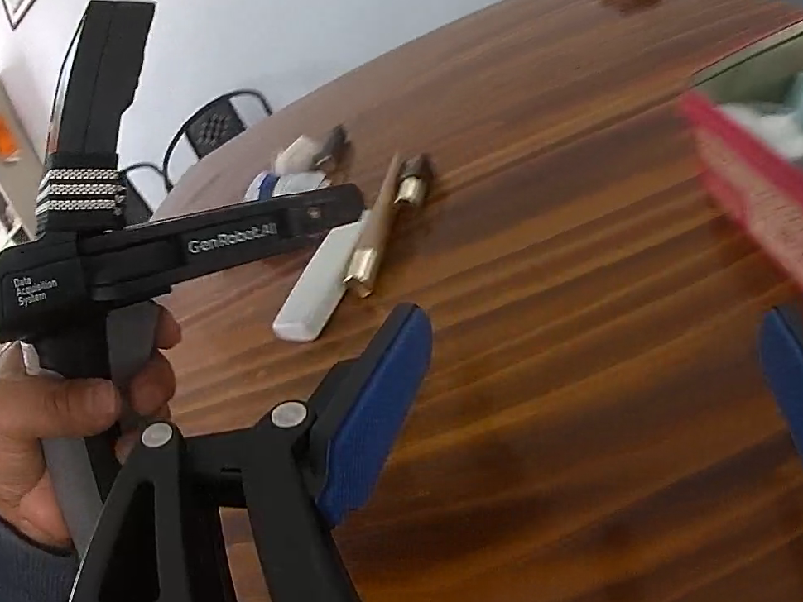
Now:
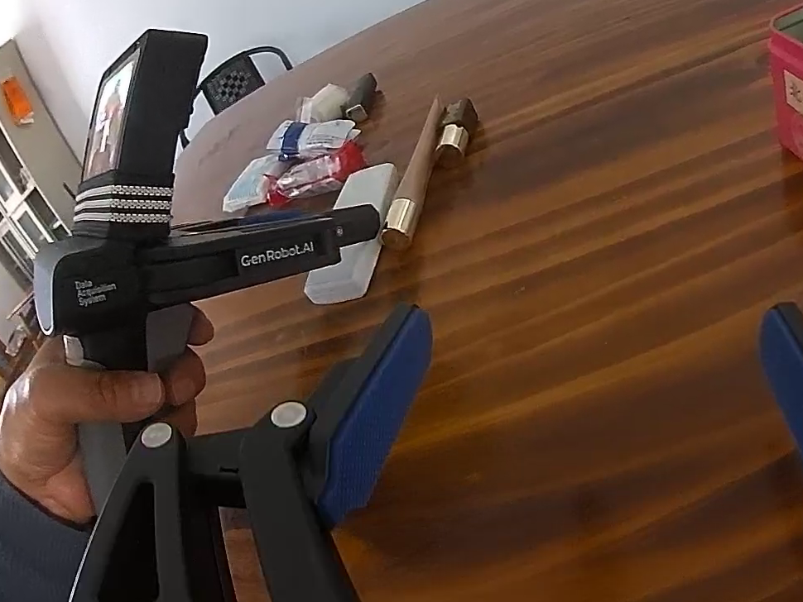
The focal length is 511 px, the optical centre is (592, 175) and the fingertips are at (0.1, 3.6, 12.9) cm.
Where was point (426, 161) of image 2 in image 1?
[387, 213]
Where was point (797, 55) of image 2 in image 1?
[705, 111]
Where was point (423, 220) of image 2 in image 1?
[383, 269]
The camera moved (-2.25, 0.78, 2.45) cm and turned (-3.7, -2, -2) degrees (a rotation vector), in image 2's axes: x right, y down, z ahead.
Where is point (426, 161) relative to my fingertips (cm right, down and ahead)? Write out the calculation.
In image 1: (387, 213)
Lens distortion: too large to triangulate
Depth ≈ 29.3 cm
Right of the camera ≈ -9.9 cm
Down from the camera ≈ -0.8 cm
Offset = (right, down, depth) - fingertips = (-9.9, -0.8, 29.3) - (0.1, 3.6, 12.9) = (-10.0, -4.4, 16.4) cm
Between the fingers? no
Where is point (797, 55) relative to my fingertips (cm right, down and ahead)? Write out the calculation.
In image 1: (705, 111)
Lens distortion: too large to triangulate
Depth ≈ 18.6 cm
Right of the camera ≈ 8.1 cm
Down from the camera ≈ -4.7 cm
Offset = (right, down, depth) - fingertips = (8.1, -4.7, 18.6) - (0.1, 3.6, 12.9) = (8.0, -8.3, 5.7) cm
Between the fingers? no
